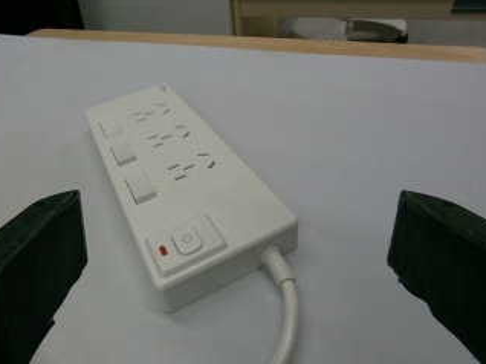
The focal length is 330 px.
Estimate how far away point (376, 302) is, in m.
0.17
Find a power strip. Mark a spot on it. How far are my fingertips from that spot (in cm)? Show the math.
Where the fingertips would meet: at (232, 199), depth ~ 11.2 cm
Power strip: at (210, 217), depth ~ 19.2 cm
Ahead = object depth - fingertip depth = 19.2 - 11.2 = 8.0 cm
Right of the fingertips ~ -0.6 cm
Down from the fingertips ~ 1.5 cm
Distance = sqrt(ahead**2 + right**2 + down**2) = sqrt(8.0**2 + (-0.6)**2 + 1.5**2) = 8.2 cm
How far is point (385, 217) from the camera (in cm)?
20.7
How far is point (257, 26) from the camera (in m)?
1.67
